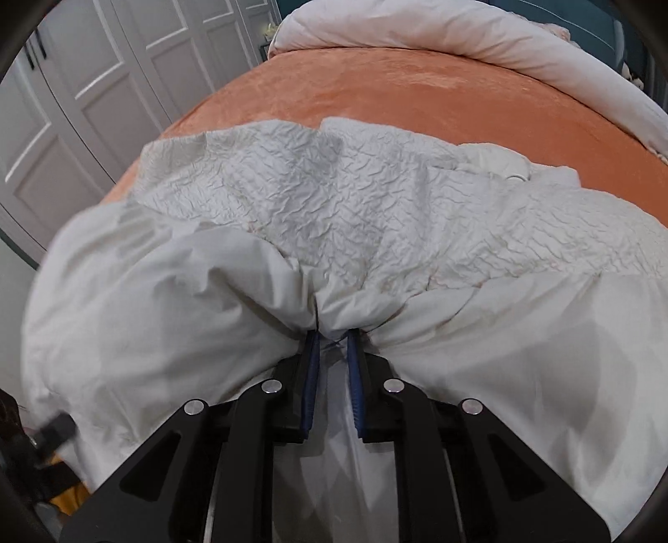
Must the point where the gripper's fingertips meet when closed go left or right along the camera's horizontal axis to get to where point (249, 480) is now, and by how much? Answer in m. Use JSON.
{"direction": "left", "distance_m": 0.020}

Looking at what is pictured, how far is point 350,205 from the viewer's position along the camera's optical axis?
0.150 m

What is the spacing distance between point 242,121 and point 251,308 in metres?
0.348

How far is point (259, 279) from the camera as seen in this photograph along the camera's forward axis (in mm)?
117

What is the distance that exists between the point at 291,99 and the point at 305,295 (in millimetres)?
376

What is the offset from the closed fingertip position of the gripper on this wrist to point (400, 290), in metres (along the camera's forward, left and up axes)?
(0.003, -0.034, 0.027)

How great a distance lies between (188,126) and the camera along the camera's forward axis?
382 millimetres

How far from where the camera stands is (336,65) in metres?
0.448

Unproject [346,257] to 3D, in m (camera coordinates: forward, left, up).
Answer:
(0.136, -0.007, 0.007)

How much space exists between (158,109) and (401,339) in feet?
4.357

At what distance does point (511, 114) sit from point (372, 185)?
0.318 m

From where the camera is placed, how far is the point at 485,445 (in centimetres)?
4.9

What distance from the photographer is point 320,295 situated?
0.411 feet

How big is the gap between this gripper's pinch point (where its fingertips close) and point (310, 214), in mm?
74

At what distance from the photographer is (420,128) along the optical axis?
250mm

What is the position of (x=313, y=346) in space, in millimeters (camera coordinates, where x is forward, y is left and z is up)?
(109, 9, -33)

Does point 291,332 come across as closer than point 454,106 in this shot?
Yes

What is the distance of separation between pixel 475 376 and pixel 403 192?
112 mm

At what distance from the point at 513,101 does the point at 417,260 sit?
0.412m

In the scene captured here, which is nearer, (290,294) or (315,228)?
(290,294)

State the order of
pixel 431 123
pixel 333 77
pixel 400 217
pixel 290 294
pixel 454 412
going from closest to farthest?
pixel 454 412
pixel 290 294
pixel 400 217
pixel 431 123
pixel 333 77

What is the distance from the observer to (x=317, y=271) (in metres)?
0.131

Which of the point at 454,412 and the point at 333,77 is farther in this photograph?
the point at 333,77

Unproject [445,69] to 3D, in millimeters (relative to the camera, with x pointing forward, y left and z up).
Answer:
(374, -233, 421)

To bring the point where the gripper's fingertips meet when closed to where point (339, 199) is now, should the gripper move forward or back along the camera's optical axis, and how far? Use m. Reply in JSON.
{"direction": "forward", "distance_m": 0.023}

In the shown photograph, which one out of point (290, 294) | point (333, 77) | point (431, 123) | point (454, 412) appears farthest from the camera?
point (333, 77)

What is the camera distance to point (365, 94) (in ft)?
1.061
